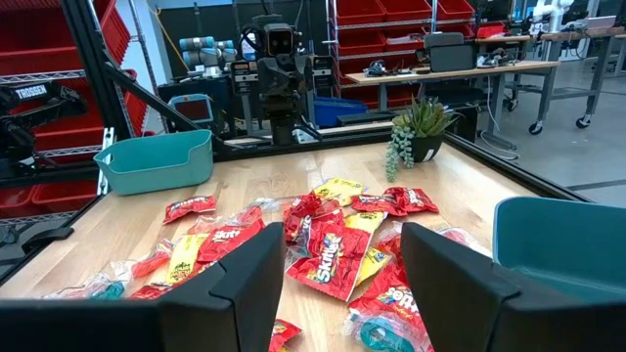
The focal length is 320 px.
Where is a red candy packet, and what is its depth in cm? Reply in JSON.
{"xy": [201, 203], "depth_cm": 51.2}
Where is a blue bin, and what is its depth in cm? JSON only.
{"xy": [168, 152], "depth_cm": 66.4}
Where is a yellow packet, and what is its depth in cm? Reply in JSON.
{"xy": [188, 245], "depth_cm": 38.9}
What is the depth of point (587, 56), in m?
3.31
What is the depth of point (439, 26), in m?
2.91
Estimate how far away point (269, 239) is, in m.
0.09
